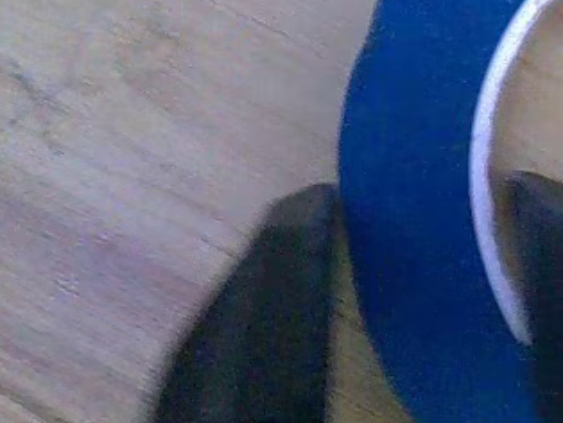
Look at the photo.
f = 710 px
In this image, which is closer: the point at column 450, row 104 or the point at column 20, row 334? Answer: The point at column 450, row 104
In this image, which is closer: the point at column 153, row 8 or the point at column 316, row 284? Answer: The point at column 316, row 284
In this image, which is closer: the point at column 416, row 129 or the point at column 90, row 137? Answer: The point at column 416, row 129
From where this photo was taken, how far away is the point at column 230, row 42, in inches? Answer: 4.5 inches
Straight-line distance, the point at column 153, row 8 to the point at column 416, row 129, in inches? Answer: 2.0 inches
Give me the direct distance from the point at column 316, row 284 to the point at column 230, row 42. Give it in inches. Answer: 2.1 inches
